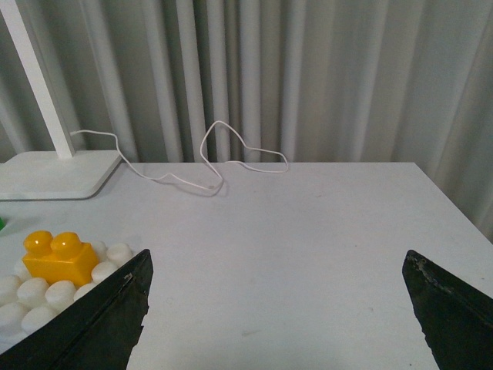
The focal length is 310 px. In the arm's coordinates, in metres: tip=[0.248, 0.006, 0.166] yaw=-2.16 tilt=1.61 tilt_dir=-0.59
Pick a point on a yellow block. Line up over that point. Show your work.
Yellow block: at (58, 258)
Going straight down, the gripper lands: below the picture
Offset right in the picture ≈ -0.195 m
Offset up in the picture ≈ 0.151 m
Picture right, in the arm's axes = (cos(yaw), sin(yaw)) = (cos(-2.16), sin(-2.16)) = (-0.556, -0.831)
Picture up, in the arm's axes = (-sin(yaw), cos(yaw)) = (0.831, -0.556)
Move = offset right · picture right + offset up · picture up = -0.195 · (-0.556, -0.831) + 0.151 · (0.831, -0.556) = (0.234, 0.078) m
Goal = tip + move = (0.248, 0.006) + (0.234, 0.078) = (0.482, 0.084) m
Distance to move = √(0.234² + 0.078²) = 0.247 m
Lined up to begin with (within 0.02 m)? 0.247 ≥ 0.02, so no
